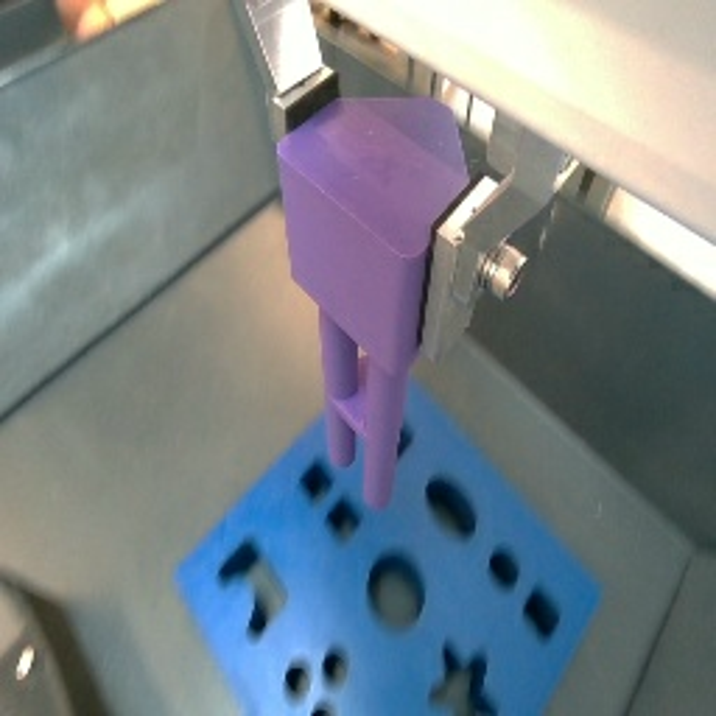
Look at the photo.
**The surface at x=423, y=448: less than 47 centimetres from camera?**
yes

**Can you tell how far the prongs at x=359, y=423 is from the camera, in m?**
0.192

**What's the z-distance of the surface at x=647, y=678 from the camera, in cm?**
32.8

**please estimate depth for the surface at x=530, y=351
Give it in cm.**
42.3

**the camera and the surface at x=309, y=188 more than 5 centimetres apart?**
yes

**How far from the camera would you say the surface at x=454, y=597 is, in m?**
0.317

